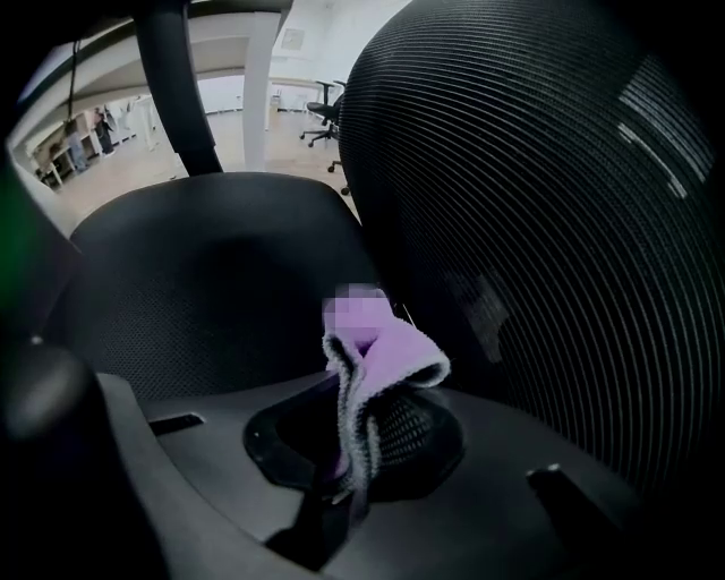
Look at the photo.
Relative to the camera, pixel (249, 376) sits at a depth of 0.09 m.
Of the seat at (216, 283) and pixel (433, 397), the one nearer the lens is pixel (433, 397).
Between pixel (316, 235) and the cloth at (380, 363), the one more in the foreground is the cloth at (380, 363).
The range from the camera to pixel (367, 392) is 0.08 m.
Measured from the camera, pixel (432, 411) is 0.06 m away.
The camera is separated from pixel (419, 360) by 0.07 m.
